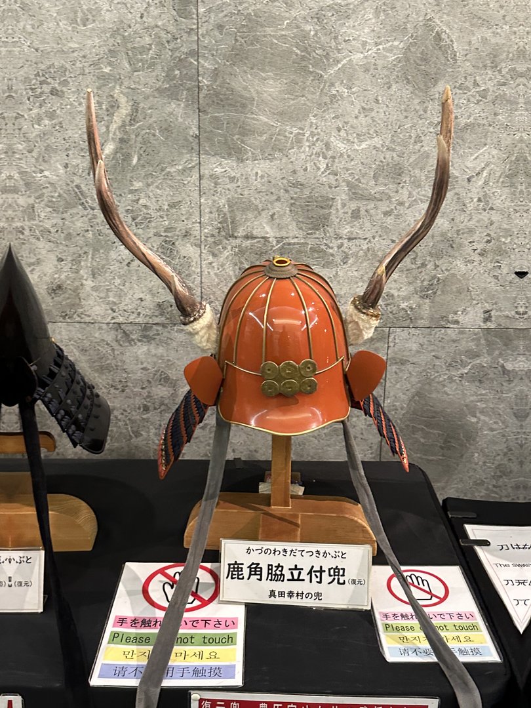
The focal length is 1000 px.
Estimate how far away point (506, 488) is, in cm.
227.7
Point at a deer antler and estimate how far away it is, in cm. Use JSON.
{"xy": [141, 252], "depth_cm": 170.6}
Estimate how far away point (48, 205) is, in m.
2.031
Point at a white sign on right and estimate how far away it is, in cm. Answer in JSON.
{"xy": [439, 609], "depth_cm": 169.0}
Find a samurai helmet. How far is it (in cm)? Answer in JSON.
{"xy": [279, 321], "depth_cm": 161.0}
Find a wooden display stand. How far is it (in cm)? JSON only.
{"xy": [284, 512], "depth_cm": 182.1}
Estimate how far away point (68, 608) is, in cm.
170.1
